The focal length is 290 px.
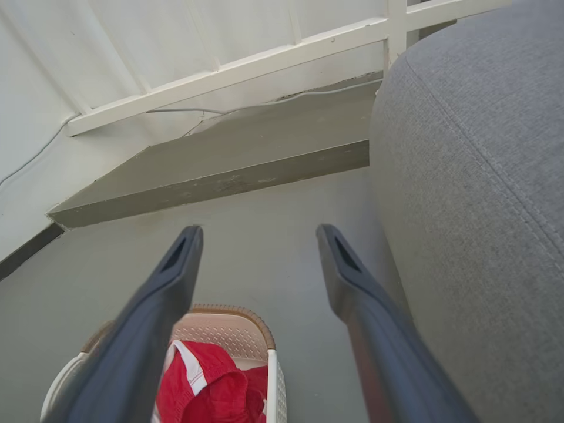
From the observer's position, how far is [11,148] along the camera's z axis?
64.0 cm

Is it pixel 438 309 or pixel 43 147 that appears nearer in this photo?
pixel 438 309

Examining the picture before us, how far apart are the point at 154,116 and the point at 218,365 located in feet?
2.541

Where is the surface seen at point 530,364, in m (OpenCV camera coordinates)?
(0.111, 0.069, 0.136)

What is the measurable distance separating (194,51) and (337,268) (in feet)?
2.920

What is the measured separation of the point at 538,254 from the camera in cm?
14.6

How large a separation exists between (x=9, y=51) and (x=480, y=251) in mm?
930

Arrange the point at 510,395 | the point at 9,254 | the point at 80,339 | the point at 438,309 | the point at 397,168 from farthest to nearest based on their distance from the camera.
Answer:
the point at 9,254
the point at 80,339
the point at 397,168
the point at 438,309
the point at 510,395

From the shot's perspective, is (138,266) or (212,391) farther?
(138,266)

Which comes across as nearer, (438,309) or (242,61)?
(438,309)

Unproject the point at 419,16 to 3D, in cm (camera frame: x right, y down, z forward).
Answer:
(26.5, -37.6, 57.4)

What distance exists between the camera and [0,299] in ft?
2.200

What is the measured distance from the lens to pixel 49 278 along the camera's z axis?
676mm

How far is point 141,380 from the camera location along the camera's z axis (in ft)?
0.196

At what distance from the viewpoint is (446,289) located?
0.663 ft

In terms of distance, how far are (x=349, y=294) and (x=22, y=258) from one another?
1031 mm

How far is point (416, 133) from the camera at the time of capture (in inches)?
10.03

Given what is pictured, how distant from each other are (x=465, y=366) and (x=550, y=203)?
103mm

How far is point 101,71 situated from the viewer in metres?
0.723

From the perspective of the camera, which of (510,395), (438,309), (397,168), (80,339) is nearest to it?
(510,395)

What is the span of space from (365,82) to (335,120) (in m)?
0.171

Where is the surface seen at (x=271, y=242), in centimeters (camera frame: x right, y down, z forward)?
(-2.2, 6.5, 58.4)

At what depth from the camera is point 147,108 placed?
27.06 inches
